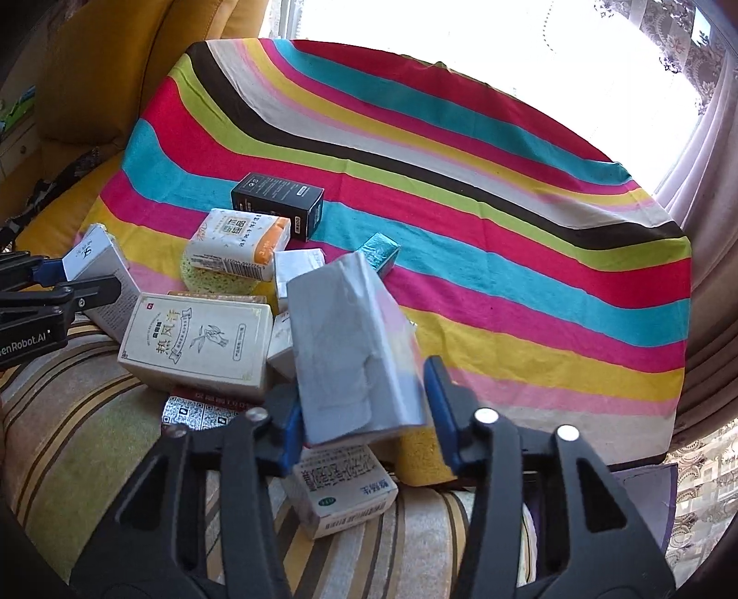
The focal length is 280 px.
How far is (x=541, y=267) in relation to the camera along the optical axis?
0.318 meters

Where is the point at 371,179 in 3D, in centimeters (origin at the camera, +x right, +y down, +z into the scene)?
(-0.3, -14.0, 34.8)

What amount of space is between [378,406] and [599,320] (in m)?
0.363

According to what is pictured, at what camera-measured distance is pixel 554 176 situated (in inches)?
18.17

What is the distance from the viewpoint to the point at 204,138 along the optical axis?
0.306 metres

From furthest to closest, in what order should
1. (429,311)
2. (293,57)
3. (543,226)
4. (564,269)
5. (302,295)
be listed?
(293,57)
(543,226)
(564,269)
(429,311)
(302,295)

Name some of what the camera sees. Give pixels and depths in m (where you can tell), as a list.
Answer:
- medicine box [344,491]: 0.097 m
- tilted grey plastic-wrapped box [355,350]: 0.090 m
- yellow sponge [420,454]: 0.141 m
- purple box [646,498]

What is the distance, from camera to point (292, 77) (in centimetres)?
41.8

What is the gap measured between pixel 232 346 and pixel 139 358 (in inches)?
2.39

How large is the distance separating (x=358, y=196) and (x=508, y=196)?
0.262m

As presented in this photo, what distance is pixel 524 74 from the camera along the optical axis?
1.344ft

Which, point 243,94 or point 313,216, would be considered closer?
point 313,216

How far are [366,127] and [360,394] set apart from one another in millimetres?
483

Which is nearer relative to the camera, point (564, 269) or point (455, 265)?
point (455, 265)

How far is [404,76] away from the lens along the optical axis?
44.3 centimetres

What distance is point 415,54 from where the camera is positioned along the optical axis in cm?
43.6

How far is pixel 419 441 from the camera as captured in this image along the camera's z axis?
5.73 inches

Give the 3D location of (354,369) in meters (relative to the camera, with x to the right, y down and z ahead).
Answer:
(-0.006, 0.026, 0.087)
